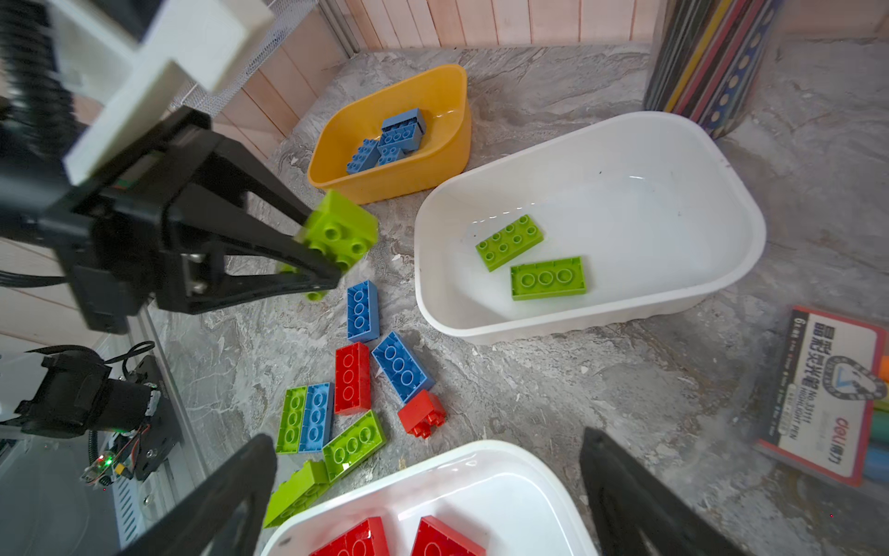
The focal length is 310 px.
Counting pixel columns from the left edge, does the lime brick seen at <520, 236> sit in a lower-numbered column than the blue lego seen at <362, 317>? no
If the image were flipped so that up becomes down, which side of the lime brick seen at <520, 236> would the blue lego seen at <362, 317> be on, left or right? left
